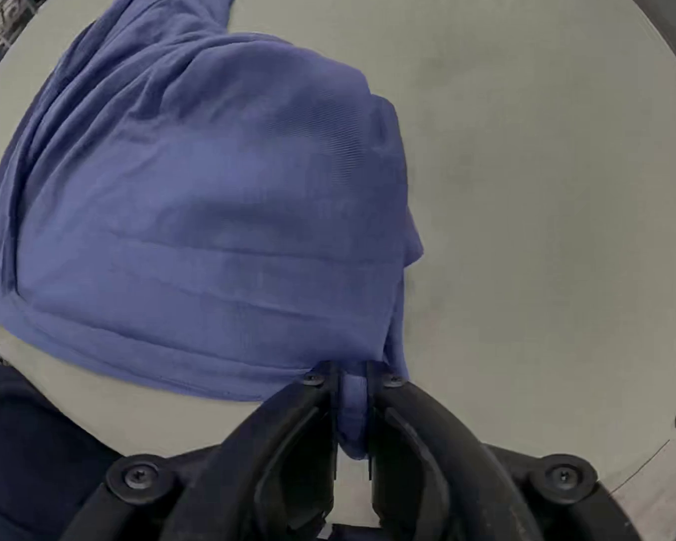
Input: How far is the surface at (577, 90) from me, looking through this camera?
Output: 14cm.
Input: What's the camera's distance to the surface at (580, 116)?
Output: 14cm.
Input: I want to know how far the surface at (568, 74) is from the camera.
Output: 14cm.
